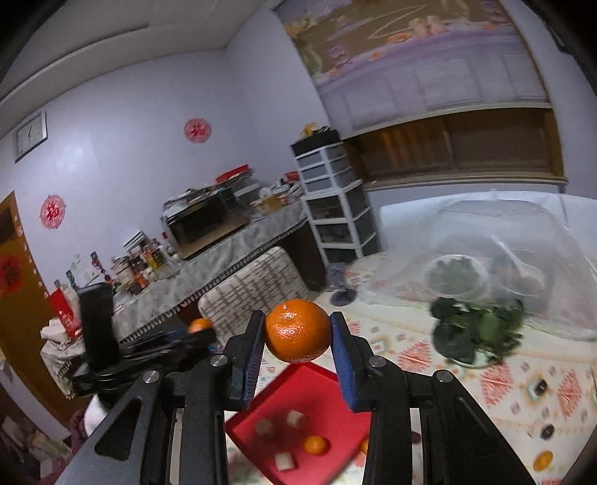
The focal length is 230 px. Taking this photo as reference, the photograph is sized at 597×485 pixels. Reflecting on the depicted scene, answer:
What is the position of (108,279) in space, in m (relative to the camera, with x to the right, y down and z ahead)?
(-1.367, 0.158, 1.257)

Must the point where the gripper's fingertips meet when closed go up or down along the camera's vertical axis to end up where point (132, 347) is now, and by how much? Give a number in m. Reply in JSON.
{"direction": "down", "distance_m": 0.066}

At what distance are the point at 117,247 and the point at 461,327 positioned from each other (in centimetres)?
188.7

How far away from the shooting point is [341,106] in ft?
4.336

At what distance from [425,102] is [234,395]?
58.24 inches

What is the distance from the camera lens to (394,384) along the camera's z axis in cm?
6.2

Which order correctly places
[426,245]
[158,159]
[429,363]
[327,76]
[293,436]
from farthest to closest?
[158,159], [327,76], [426,245], [429,363], [293,436]

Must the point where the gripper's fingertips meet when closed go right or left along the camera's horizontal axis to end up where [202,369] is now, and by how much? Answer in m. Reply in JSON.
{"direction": "left", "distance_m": 0.035}

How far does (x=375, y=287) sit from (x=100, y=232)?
1764mm

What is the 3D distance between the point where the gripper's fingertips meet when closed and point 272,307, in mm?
746

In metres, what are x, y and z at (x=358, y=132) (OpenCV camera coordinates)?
(0.430, -0.851, 1.348)

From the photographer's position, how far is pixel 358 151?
158.3 cm

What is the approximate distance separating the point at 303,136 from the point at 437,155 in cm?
94.4

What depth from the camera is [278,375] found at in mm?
438

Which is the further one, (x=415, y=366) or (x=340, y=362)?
(x=415, y=366)

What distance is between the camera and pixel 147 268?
4.099 feet

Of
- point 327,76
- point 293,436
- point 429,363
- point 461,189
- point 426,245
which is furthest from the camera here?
point 327,76

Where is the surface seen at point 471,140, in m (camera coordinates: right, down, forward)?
(1.049, -0.697, 0.923)

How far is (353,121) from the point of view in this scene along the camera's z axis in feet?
4.366

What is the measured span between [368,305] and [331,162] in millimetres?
1133

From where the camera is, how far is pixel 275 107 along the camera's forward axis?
1.710 meters

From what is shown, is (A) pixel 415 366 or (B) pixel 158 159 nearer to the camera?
(A) pixel 415 366

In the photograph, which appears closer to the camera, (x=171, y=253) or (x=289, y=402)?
(x=289, y=402)

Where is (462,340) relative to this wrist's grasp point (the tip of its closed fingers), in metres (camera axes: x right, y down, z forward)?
(0.291, 0.109, 0.173)

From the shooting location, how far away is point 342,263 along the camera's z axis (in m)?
0.617

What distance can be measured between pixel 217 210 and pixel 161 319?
2.487ft

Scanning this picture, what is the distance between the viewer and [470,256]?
0.466 m
